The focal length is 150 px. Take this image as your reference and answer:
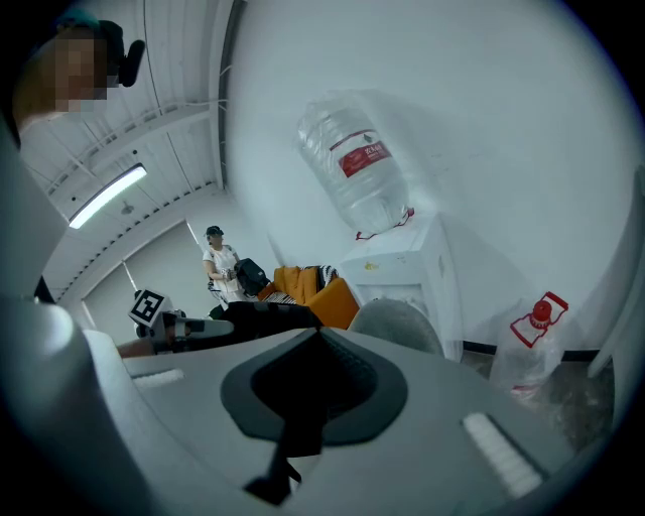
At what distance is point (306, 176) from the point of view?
893 millimetres

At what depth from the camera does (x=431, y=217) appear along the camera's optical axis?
1.391 ft

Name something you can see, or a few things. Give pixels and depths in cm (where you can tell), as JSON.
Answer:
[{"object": "thin black strap", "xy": [288, 448]}, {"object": "chair", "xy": [399, 323], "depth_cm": 27.6}, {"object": "bag", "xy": [252, 318], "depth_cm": 25.1}]

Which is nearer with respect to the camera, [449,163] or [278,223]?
[449,163]

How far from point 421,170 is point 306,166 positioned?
640 mm

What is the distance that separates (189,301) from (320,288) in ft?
9.365

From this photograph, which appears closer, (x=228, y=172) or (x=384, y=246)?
(x=384, y=246)

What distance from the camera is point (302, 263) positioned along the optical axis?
5.276ft

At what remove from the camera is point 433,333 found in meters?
0.202

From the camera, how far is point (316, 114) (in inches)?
14.50

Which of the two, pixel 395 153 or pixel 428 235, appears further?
pixel 395 153

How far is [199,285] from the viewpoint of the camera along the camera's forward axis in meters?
2.520

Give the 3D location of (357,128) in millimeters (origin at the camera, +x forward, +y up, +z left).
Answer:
(358, 359, -109)

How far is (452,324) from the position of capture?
46.3cm

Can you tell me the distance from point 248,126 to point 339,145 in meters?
1.315

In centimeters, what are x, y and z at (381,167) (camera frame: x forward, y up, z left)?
(37.8, 24.1, -17.4)

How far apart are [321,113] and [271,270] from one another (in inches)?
102.46

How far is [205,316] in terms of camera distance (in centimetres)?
251.4
